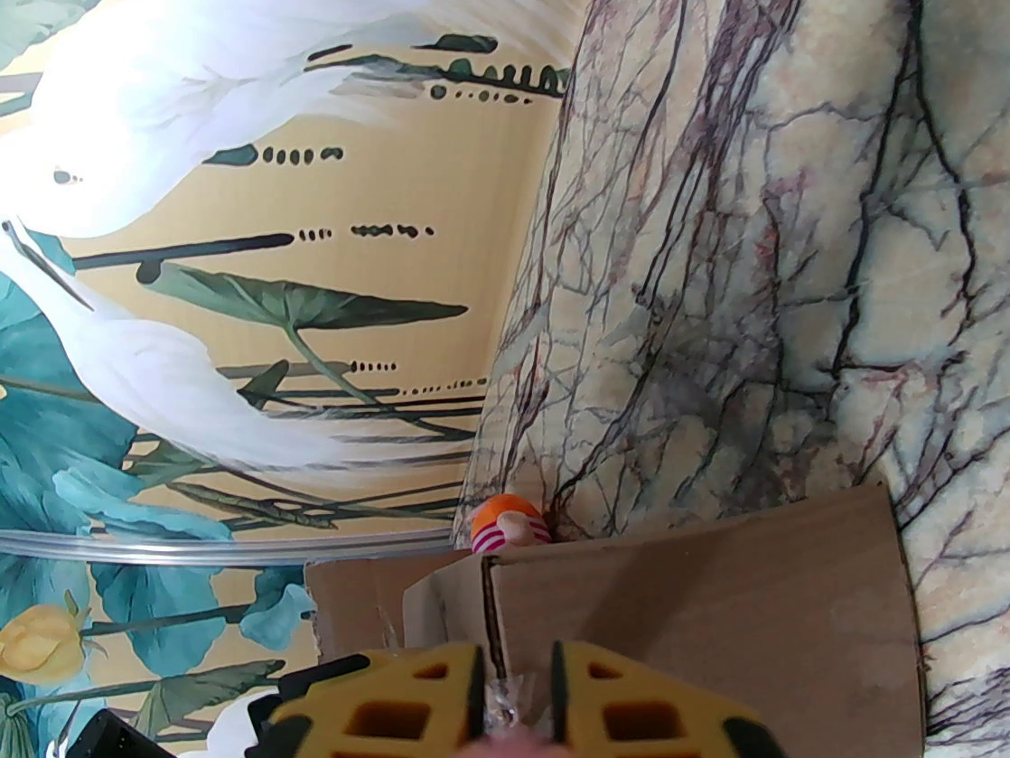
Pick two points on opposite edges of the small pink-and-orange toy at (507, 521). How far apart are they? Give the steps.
Actual size ~ 6.3 cm
Endpoints: (471, 527), (541, 516)
Size in pixels = sqrt((541 - 471)**2 + (527 - 516)**2) = 71 px
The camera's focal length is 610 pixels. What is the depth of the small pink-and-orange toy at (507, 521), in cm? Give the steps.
Distance from the camera = focal length * actual size / size in pixels = 610 * 6.3 / 71 = 54.1 cm
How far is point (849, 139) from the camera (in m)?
0.22
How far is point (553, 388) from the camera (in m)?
0.54
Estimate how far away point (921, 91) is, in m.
0.18
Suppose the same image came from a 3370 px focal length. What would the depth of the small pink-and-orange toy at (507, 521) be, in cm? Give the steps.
Distance from the camera = focal length * actual size / size in pixels = 3370 * 6.3 / 71 = 299.0 cm
